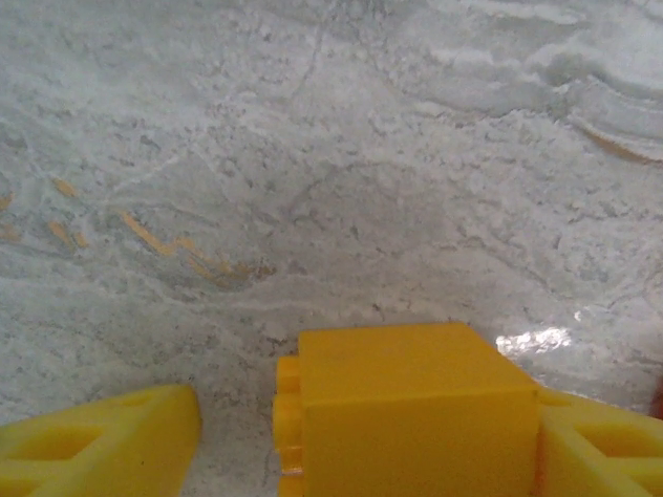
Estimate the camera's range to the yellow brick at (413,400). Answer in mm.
The yellow brick at (413,400) sits about 63 mm away.
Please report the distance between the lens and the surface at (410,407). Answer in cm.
6.3 cm.
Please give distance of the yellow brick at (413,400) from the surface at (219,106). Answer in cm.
Somewhere around 6.6 cm.
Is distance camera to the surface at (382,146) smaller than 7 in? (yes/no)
yes
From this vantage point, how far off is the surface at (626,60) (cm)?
Depth: 9.0 cm.
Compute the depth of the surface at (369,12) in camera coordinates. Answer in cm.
That's 8.3 cm.
